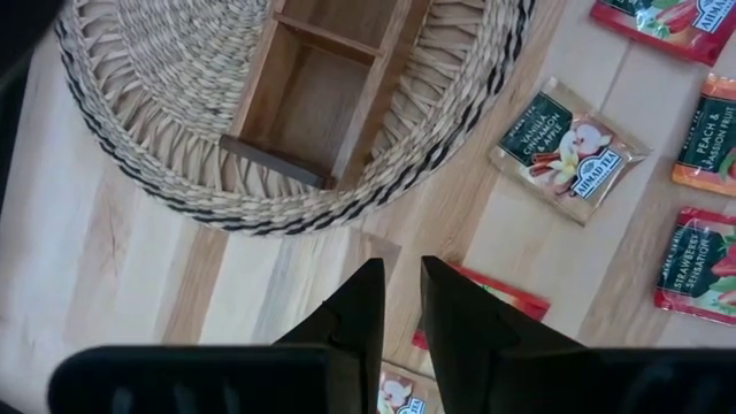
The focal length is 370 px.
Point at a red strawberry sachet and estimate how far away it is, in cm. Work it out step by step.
Location: (696, 285)
Endpoints: (693, 314), (717, 214)
Size in the image = sqrt((717 - 693)**2 + (314 - 214)**2) = 103 px
True size ~ 6.4 cm
Distance = focal length * true size / size in the image = 370 * 6.4 / 103 = 23.0 cm
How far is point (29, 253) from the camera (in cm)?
33.9
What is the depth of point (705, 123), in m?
0.222
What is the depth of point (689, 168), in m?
0.226
